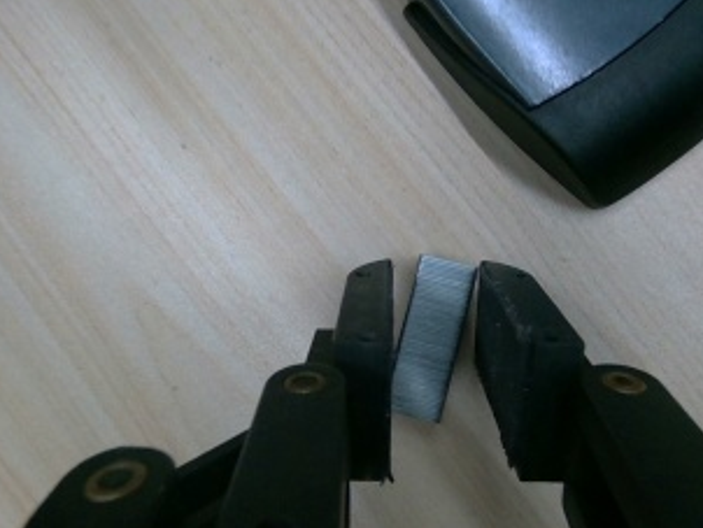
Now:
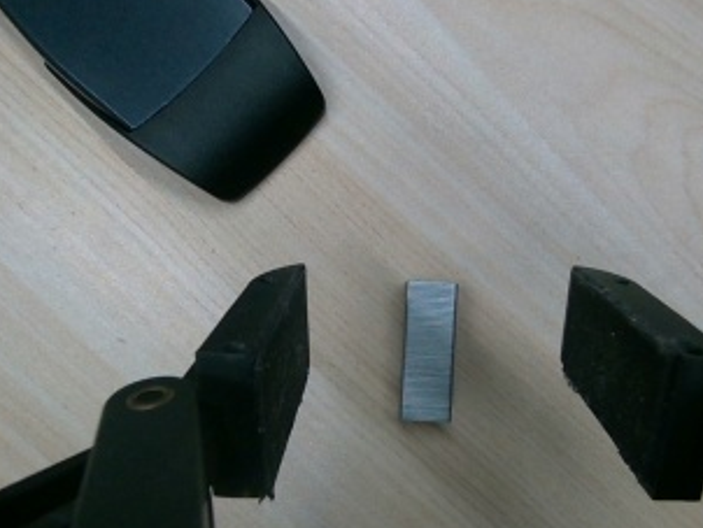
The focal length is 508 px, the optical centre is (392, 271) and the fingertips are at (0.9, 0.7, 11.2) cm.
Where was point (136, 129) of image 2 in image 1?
[538, 106]
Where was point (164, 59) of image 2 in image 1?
[583, 25]
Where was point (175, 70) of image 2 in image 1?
[595, 42]
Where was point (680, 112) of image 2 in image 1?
out of view
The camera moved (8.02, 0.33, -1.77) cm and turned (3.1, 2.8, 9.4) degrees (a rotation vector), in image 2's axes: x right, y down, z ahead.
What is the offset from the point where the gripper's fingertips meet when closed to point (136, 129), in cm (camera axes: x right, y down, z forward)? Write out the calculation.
In image 1: (538, 106)
Lens distortion: small
Without the rotation = (538, 106) rotated by (-3.1, -2.8, -9.4) degrees = (484, 119)
Disparity in x = 484 - 136 = 348 px
Pixels from centre = 484 - 392 = 92 px
Depth = (focal length * move right - pixels from centre * move ahead) / disparity = (508 * 8.02 - 92 * (-1.77)) / 348 = (4074.16 - (-162.84)) / 348 = 4237 / 348 = 12.2 cm
Right of the camera = (x - centre x) * depth / focal length = (136 - 392) * 12.2 / 508 = -6.1 cm
Down from the camera = (y - centre y) * depth / focal length = (129 - 271) * 12.2 / 508 = -3.4 cm
From the fingertips = (right, down, depth) - fingertips = (-6.1, -3.4, 12.2) - (0.9, 0.7, 11.2) = (-7.0, -4.1, 1.0) cm
Between the fingers? no
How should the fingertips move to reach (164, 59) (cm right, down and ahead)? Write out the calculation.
In image 1: (583, 25)
Lens distortion: small
Without the rotation = (583, 25) rotated by (-3.1, -2.8, -9.4) degrees = (512, 37)
Disparity in x = 512 - 164 = 348 px
Pixels from centre = 512 - 392 = 120 px
Depth = (focal length * move right - pixels from centre * move ahead) / disparity = (508 * 8.02 - 120 * (-1.77)) / 348 = (4074.16 - (-212.4)) / 348 = 4286.56 / 348 = 12.3 cm
Right of the camera = (x - centre x) * depth / focal length = (164 - 392) * 12.3 / 508 = -5.5 cm
Down from the camera = (y - centre y) * depth / focal length = (59 - 271) * 12.3 / 508 = -5.1 cm
From the fingertips = (right, down, depth) - fingertips = (-5.5, -5.1, 12.3) - (0.9, 0.7, 11.2) = (-6.4, -5.8, 1.1) cm
Between the fingers? no
